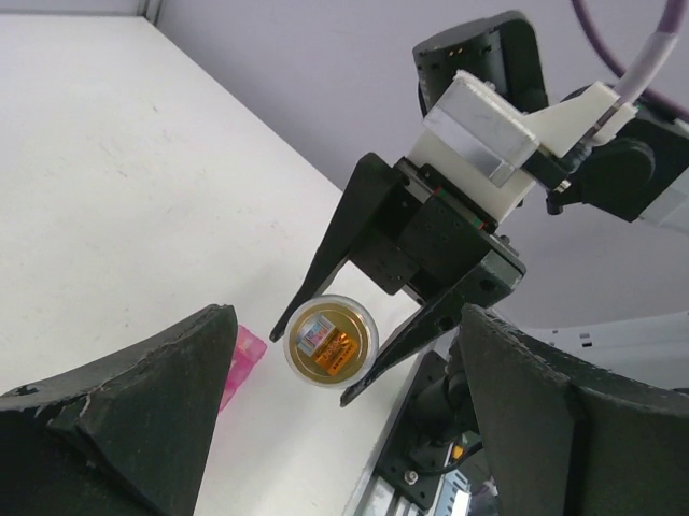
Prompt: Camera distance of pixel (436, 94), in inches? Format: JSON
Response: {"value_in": 9.9}

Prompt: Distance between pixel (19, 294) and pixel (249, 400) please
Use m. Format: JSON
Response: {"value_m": 0.214}

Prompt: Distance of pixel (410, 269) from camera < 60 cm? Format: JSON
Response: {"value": true}

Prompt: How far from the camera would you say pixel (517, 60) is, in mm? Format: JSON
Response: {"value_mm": 235}

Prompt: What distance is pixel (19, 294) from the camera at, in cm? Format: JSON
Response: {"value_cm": 34.8}

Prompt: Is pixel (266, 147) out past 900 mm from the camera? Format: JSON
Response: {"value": false}

